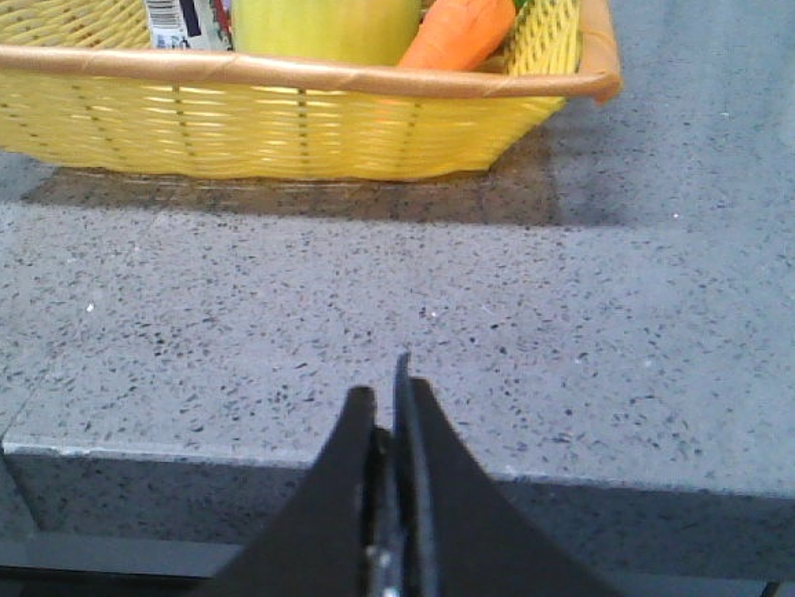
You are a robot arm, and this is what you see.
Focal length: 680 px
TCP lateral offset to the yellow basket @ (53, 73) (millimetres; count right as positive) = -120
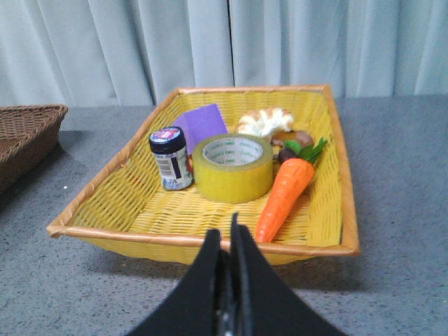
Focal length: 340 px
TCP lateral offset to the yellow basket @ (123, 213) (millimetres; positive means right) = -125
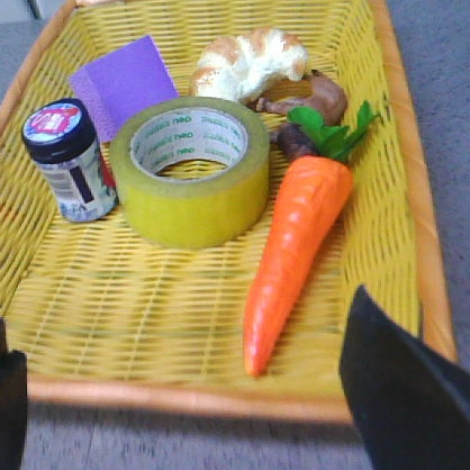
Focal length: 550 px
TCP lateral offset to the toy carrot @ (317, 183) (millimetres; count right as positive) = 86
